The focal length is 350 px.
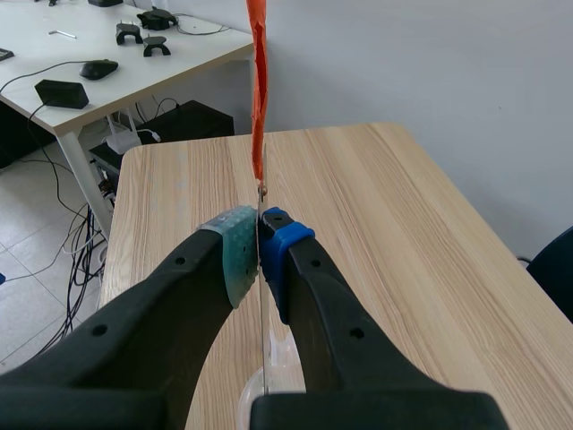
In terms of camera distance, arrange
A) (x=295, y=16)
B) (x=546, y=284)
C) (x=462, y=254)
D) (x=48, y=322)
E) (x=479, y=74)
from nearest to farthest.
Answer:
1. (x=462, y=254)
2. (x=546, y=284)
3. (x=479, y=74)
4. (x=295, y=16)
5. (x=48, y=322)

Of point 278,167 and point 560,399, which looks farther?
point 278,167

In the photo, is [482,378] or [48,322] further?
[48,322]

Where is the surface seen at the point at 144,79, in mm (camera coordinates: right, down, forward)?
(-396, -359, 932)

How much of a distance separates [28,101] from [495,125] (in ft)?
3.77

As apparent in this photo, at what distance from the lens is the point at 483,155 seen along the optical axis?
0.93 meters

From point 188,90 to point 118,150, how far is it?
467 millimetres

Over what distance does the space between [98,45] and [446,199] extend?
3.714ft

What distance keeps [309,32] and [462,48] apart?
0.47 meters

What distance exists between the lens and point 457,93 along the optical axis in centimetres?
89.0

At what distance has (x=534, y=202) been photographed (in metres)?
0.91

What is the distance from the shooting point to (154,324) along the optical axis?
7.0 centimetres

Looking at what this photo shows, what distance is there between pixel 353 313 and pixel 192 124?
1.32 m

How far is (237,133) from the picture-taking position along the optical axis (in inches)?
59.67

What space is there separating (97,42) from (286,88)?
63.6 centimetres

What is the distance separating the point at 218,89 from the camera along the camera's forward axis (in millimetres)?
1405

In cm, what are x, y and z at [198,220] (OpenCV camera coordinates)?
(-15.3, 1.2, 57.1)

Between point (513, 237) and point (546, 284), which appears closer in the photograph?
point (546, 284)

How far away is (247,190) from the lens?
2.058ft

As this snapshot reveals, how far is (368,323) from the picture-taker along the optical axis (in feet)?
0.23

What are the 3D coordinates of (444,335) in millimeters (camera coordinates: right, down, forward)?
(193, 155, 440)

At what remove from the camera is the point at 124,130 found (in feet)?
3.88

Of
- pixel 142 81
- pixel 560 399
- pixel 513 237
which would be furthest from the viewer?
pixel 513 237
